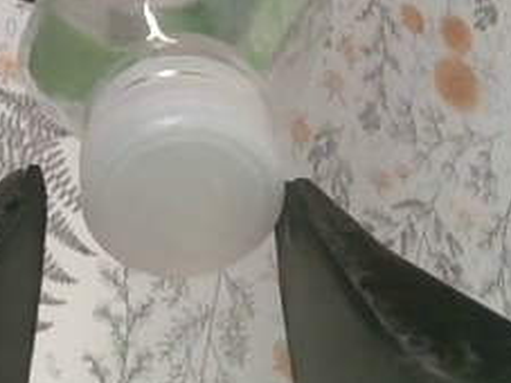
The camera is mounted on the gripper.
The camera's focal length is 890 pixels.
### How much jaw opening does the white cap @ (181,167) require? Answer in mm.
31 mm

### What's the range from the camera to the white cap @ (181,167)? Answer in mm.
135 mm

